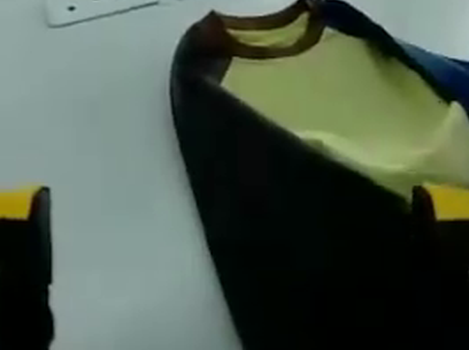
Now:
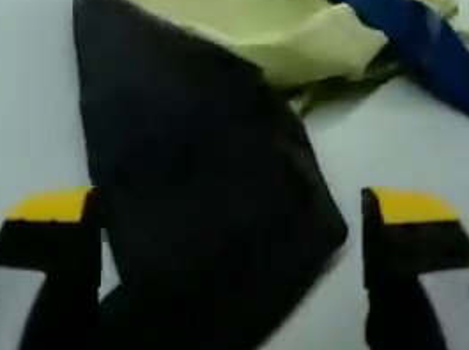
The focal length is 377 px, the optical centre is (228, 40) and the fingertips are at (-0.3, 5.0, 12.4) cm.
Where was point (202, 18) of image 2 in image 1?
[313, 117]
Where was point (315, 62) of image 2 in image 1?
[436, 177]
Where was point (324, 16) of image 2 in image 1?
[447, 126]
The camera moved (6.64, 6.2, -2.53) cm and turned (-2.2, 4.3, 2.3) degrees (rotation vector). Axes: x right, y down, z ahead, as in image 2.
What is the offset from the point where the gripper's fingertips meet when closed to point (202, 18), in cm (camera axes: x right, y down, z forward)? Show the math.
Same point in image 1: (313, 117)
Lens distortion: small
Without the rotation = (313, 117) rotated by (2.2, -4.3, -2.3) degrees = (286, 98)
Parallax in x = 286 - 202 = 84 px
Pixels from centre = 286 - 228 = 58 px
Depth = (focal length · move right - pixels from centre · move ahead) / parallax = (377 · 6.64 - 58 · (-2.53)) / 84 = (2503.28 - (-146.74)) / 84 = 2650.02 / 84 = 31.5 cm
Right of the camera = (x - centre x) · depth / focal length = (202 - 228) · 31.5 / 377 = -2.2 cm
Down from the camera = (y - centre y) · depth / focal length = (18 - 40) · 31.5 / 377 = -1.8 cm
From the fingertips = (right, down, depth) - fingertips = (-2.2, -1.8, 31.5) - (-0.3, 5.0, 12.4) = (-1.9, -6.8, 19.1) cm
Between the fingers? no
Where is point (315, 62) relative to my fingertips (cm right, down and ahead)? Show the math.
Same point in image 1: (436, 177)
Lens distortion: too large to triangulate
Estimated depth ≈ 23.5 cm
Right of the camera = (x - centre x) · depth / focal length = (315 - 228) · 23.5 / 377 = 5.4 cm
Down from the camera = (y - centre y) · depth / focal length = (62 - 40) · 23.5 / 377 = 1.4 cm
From the fingertips = (right, down, depth) - fingertips = (5.4, 1.4, 23.5) - (-0.3, 5.0, 12.4) = (5.7, -3.6, 11.1) cm
Between the fingers? no
